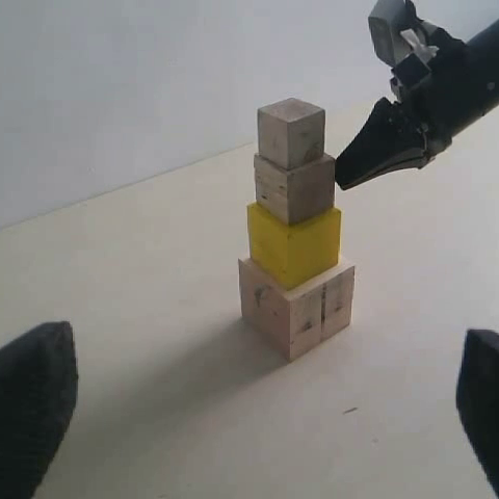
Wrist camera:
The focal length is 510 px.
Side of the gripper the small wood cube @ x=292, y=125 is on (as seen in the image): right
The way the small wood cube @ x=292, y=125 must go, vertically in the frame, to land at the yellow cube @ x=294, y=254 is down.
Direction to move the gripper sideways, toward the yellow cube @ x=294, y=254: right.
